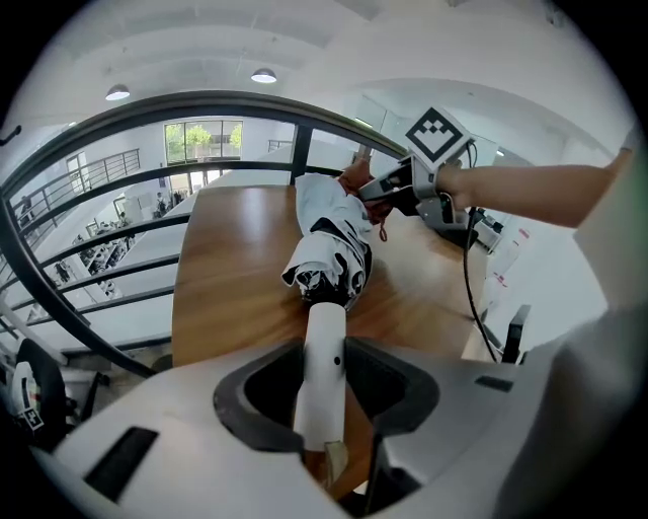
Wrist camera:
1. Verify: the surface at column 228, row 217 has smaller depth from the camera than the surface at column 258, row 276. Yes or no?
No.
2. Please estimate how far the surface at column 228, row 217 lies from the surface at column 282, row 304. A rough figure will do.
22 cm.
3. Quick one: depth of the surface at column 397, row 268? A rough figure will do.
25 cm.
4. Which is nearest the camera out of the surface at column 203, row 205 and the surface at column 282, row 304?
The surface at column 282, row 304.
